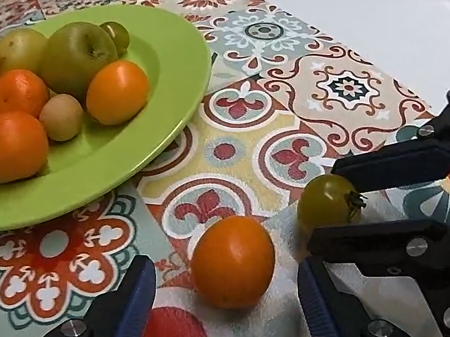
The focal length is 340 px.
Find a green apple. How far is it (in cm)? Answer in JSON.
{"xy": [77, 64], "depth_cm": 17.4}
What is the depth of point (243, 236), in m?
0.122
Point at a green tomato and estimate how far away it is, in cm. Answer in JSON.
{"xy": [328, 198], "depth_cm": 13.1}
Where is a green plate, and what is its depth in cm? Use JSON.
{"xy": [151, 137], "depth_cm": 16.3}
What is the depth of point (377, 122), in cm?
19.5
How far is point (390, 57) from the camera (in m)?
0.241
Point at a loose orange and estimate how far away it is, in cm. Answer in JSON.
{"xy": [233, 263], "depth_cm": 11.6}
